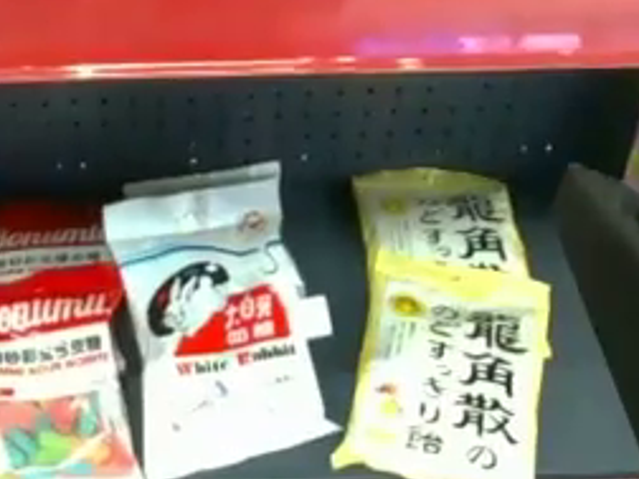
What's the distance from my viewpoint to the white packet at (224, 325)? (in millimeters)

The depth is 611mm.

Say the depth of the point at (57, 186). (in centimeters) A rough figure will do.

Looks like 72cm.

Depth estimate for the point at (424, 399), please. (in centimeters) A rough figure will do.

The point at (424, 399) sits about 61cm away.

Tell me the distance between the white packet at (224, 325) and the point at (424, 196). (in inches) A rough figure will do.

Roughly 9in in a straight line.

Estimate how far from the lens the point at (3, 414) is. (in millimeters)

565mm or so.

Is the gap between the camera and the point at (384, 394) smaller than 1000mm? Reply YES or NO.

YES

